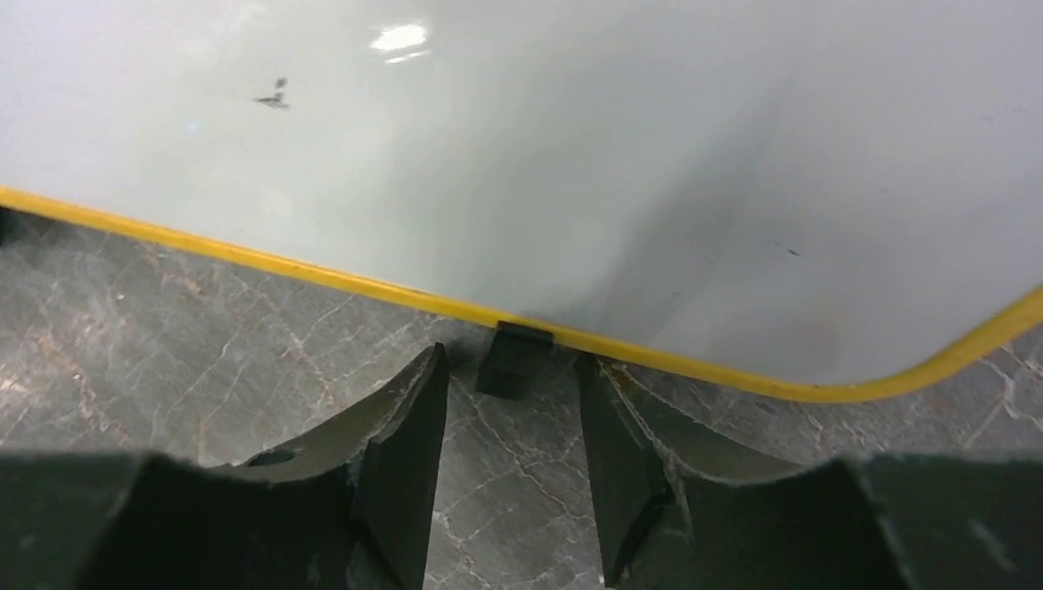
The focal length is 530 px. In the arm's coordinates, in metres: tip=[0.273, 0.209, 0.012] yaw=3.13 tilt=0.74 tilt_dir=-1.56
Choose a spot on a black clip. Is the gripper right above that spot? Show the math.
Black clip: pixel (513, 358)
Going straight down, the gripper lands at: (513, 356)
Offset right in the picture ≈ 0.000 m
Offset up in the picture ≈ 0.000 m
Picture right, in the arm's axes = (cos(yaw), sin(yaw)) = (cos(3.13), sin(3.13)) = (-1.000, 0.012)
Picture up, in the arm's axes = (-sin(yaw), cos(yaw)) = (-0.012, -1.000)
Move = offset right × picture right + offset up × picture up = 0.000 × (-1.000, 0.012) + 0.000 × (-0.012, -1.000) = (0.000, 0.000) m
Target = tip + move = (0.273, 0.209) + (0.000, 0.000) = (0.273, 0.209) m
Length of the move = √(0.000² + 0.000²) = 0.000 m
Lined up (within 0.02 m)? 0.000 < 0.02, so yes
